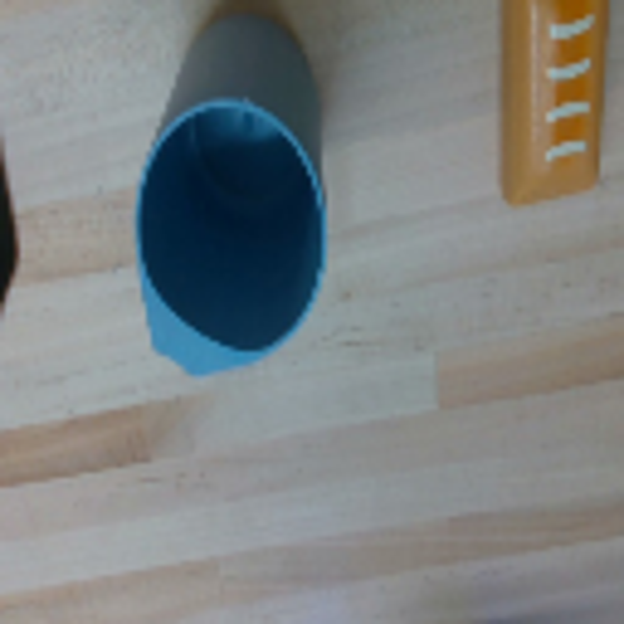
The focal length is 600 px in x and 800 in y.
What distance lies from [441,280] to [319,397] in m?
0.098

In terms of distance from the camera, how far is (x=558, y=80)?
0.976 ft

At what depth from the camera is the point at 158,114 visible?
32.5 centimetres

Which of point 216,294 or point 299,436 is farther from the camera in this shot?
point 299,436

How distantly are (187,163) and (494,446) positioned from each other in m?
0.247

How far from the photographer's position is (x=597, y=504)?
433 millimetres

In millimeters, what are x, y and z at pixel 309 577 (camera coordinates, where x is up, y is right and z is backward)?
(-151, -3, -458)

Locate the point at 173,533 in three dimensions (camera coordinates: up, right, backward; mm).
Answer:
(-121, -102, -439)

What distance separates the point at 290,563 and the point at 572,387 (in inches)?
8.69

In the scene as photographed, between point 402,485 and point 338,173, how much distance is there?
18.0cm

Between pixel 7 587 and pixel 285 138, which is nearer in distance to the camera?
pixel 285 138

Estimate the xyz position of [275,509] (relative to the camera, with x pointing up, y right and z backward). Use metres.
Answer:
(-0.107, -0.027, -0.432)

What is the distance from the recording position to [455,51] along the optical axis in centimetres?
31.5

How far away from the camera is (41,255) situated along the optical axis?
1.163 feet

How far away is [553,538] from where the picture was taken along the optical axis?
1.461 ft

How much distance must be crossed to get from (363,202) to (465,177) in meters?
0.058

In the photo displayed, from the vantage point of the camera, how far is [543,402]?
40.0 centimetres

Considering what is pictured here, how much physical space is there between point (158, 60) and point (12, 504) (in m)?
0.263

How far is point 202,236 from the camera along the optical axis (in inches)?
12.25

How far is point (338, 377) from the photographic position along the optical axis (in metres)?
0.391
